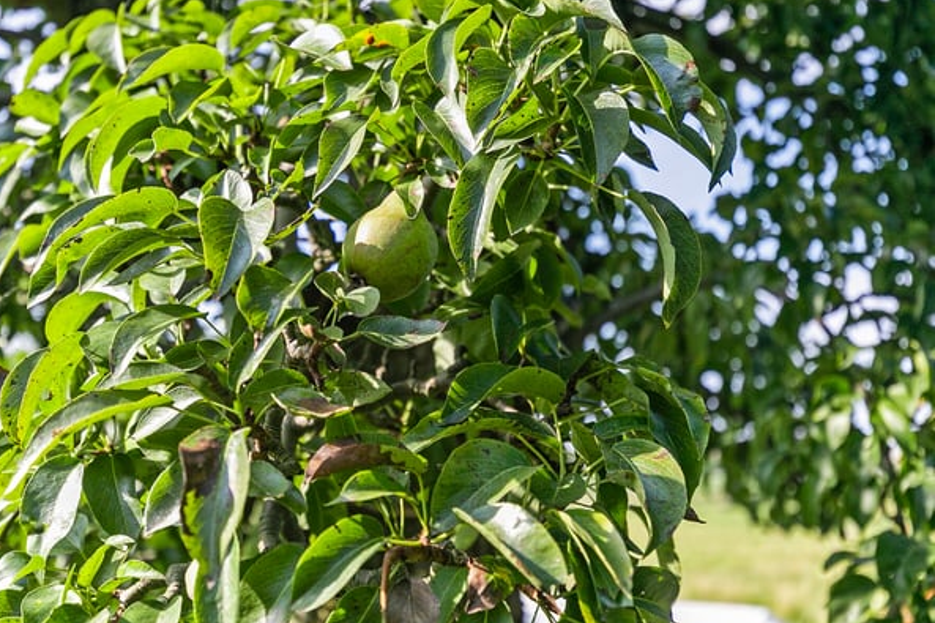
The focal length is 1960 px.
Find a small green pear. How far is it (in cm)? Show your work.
Position in the image: (391, 249)
Opposite edges: (380, 202), (402, 297)
Apparent span = √((402 − 380)² + (297 − 202)²) = 98 px
True span ≈ 7.0 cm
Distance from the camera = focal length × true span ÷ apparent span = 1960 × 7.0 ÷ 98 = 140.0 cm
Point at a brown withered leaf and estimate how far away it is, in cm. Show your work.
Position in the image: (342, 458)
Opposite edges: (305, 469), (382, 450)
Apparent span = √((382 − 305)² + (469 − 450)²) = 79 px
True span ≈ 5.1 cm
Distance from the camera = focal length × true span ÷ apparent span = 1960 × 5.1 ÷ 79 = 126.5 cm
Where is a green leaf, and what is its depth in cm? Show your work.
Position in the image: (78, 423)
Opposite edges: (5, 489), (156, 393)
Apparent span = √((156 − 5)² + (489 − 393)²) = 179 px
True span ≈ 11.6 cm
Distance from the camera = focal length × true span ÷ apparent span = 1960 × 11.6 ÷ 179 = 127.0 cm
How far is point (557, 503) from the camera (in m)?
1.253
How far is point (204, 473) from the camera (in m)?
1.181
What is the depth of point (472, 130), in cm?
128.1
